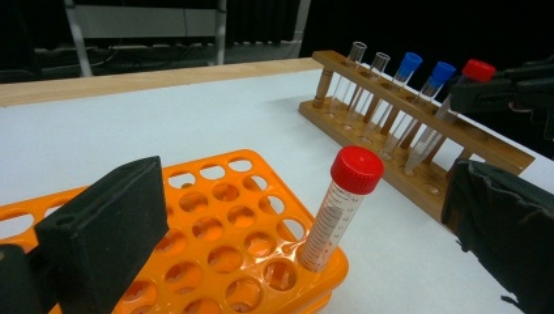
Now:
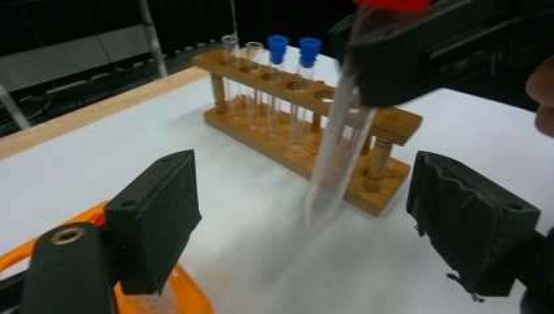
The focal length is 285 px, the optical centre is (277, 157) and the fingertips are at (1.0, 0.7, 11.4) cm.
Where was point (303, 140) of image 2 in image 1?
[394, 152]
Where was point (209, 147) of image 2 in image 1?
[302, 134]
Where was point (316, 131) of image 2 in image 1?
[405, 147]
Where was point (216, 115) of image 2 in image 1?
[312, 108]
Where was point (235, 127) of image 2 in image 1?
[331, 123]
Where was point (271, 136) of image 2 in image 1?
[363, 140]
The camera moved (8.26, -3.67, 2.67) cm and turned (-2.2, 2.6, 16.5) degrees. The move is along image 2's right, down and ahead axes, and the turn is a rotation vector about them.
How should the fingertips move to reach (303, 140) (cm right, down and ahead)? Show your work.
Same point in image 1: (394, 152)
Lens distortion: small
With the camera's turn undone = (394, 152) rotated by (2.2, -2.6, -16.5) degrees = (372, 111)
Shift in x = 372 - 303 = 69 px
Pixels from centre = 372 - 277 = 95 px
Depth = (focal length × move right - pixels from centre × move ahead) / shift = (285 × 8.26 - 95 × 2.67) / 69 = (2354.1 - 253.65) / 69 = 2100.45 / 69 = 30.4 cm
Right of the camera = (x - centre x) × depth / focal length = (303 - 277) × 30.4 / 285 = 2.8 cm
Down from the camera = (y - centre y) × depth / focal length = (140 - 157) × 30.4 / 285 = -1.8 cm
Offset = (right, down, depth) - fingertips = (2.8, -1.8, 30.4) - (1.0, 0.7, 11.4) = (1.8, -2.5, 19.0) cm
Between the fingers? no
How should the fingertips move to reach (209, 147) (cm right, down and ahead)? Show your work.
Same point in image 1: (302, 134)
Lens distortion: small
With the camera's turn undone = (302, 134) rotated by (2.2, -2.6, -16.5) degrees = (280, 119)
Shift in x = 280 - 209 = 71 px
Pixels from centre = 280 - 277 = 3 px
Depth = (focal length × move right - pixels from centre × move ahead) / shift = (285 × 8.26 - 3 × 2.67) / 71 = (2354.1 - 8.01) / 71 = 2346.09 / 71 = 33.0 cm
Right of the camera = (x - centre x) × depth / focal length = (209 - 277) × 33.0 / 285 = -7.9 cm
Down from the camera = (y - centre y) × depth / focal length = (147 - 157) × 33.0 / 285 = -1.2 cm
Offset = (right, down, depth) - fingertips = (-7.9, -1.2, 33.0) - (1.0, 0.7, 11.4) = (-8.9, -1.9, 21.6) cm
Between the fingers? no
